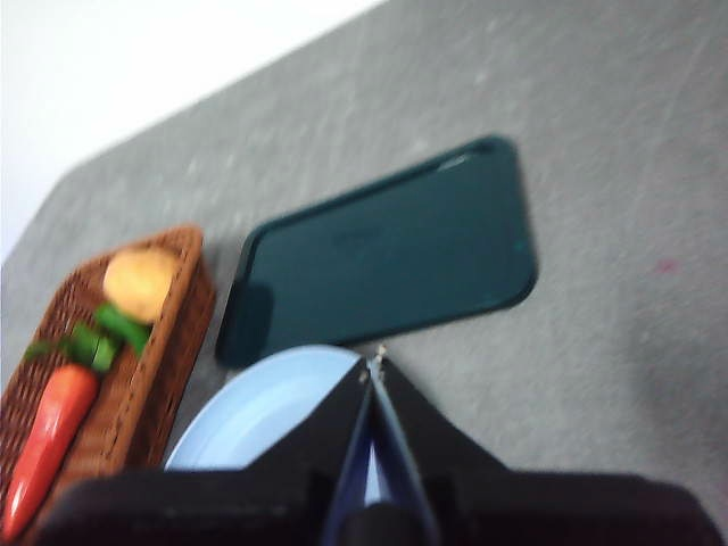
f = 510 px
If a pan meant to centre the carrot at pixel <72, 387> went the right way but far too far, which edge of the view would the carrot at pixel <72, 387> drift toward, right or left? right
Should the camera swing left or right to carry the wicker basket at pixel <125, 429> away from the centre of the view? right
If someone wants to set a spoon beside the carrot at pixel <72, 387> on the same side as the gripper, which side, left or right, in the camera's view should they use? right
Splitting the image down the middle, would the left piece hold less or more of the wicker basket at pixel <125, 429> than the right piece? more
